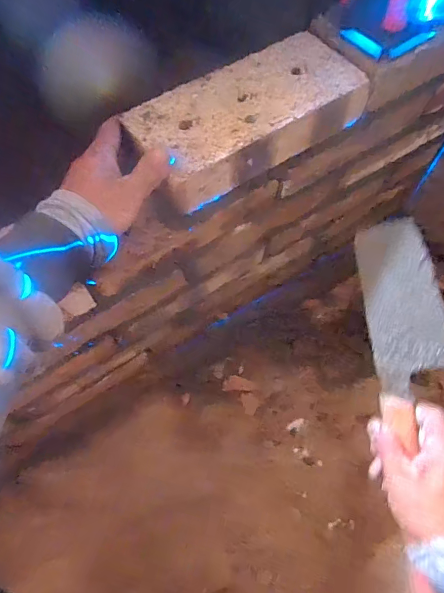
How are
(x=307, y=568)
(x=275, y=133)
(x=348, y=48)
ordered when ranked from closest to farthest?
(x=275, y=133) < (x=348, y=48) < (x=307, y=568)

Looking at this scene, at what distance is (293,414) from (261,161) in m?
0.44

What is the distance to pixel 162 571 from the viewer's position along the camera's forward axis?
1.684ft

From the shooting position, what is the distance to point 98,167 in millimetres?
344

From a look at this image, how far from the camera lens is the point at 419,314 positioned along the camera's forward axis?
0.40 meters

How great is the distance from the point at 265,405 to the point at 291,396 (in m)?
0.05

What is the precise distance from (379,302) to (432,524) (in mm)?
207

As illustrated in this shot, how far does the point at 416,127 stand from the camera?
545mm

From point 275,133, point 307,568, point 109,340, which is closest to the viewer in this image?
point 275,133

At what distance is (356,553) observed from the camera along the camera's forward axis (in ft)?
1.87

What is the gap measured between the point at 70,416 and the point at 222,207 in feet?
1.47

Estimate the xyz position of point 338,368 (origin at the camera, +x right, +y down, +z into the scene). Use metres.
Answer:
(0.210, 0.129, 0.701)

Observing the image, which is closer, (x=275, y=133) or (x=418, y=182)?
(x=275, y=133)

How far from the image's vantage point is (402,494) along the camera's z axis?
1.180 ft

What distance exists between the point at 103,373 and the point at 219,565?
1.013ft

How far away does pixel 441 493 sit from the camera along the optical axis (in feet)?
1.11

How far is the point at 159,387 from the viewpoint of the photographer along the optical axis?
657 mm

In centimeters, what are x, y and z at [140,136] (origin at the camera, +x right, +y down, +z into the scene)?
(-7.5, -14.7, 35.9)

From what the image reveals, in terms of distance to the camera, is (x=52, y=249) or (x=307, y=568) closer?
(x=52, y=249)

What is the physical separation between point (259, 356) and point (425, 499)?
1.245ft

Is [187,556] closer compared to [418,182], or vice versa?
[187,556]

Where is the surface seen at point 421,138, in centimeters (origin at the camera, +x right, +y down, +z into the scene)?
(29.8, -23.6, 58.3)

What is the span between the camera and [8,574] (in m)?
0.58
